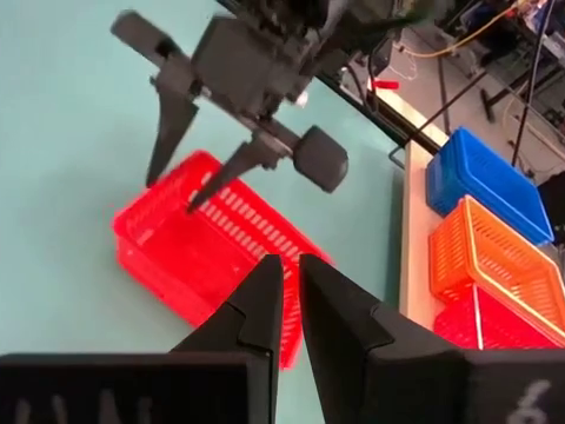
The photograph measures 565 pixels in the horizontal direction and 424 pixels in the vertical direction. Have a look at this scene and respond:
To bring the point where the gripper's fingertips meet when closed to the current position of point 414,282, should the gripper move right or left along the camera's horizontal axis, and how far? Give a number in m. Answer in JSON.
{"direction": "right", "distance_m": 0.132}

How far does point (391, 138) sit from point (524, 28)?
12.620 feet

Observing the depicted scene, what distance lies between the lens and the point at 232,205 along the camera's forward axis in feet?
1.106

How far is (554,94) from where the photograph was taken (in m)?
4.146

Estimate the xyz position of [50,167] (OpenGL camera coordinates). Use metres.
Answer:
(-0.184, 0.035, -0.293)

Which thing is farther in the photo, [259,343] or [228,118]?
[228,118]

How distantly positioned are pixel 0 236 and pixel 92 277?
2.58 inches

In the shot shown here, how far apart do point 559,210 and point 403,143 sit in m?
3.260

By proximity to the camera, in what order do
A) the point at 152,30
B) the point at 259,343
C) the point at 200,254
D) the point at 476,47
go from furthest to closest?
the point at 476,47
the point at 200,254
the point at 152,30
the point at 259,343

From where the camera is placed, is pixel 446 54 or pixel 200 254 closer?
pixel 200 254

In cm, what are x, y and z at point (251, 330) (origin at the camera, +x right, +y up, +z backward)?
(-0.5, -2.0, -6.4)

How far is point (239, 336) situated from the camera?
0.062 metres

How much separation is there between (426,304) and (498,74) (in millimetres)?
4395

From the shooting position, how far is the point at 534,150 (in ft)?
13.614

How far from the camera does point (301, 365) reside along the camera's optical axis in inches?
12.86

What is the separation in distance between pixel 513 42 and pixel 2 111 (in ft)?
14.576

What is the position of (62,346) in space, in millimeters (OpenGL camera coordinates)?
(-140, -86, -237)

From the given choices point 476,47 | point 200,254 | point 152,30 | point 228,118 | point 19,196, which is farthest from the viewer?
point 476,47

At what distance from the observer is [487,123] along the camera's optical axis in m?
3.934

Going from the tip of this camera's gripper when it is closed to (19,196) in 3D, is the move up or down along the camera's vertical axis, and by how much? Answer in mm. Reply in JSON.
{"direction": "up", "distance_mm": 30}

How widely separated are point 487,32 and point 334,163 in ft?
14.387

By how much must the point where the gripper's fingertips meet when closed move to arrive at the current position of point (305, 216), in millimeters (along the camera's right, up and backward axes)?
(20, 14, -322)

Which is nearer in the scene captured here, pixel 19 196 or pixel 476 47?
pixel 19 196

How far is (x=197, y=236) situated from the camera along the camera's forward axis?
0.334 metres

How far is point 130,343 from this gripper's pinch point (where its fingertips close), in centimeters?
20.0

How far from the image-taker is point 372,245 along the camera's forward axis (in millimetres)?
471

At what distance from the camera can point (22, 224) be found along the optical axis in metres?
0.261
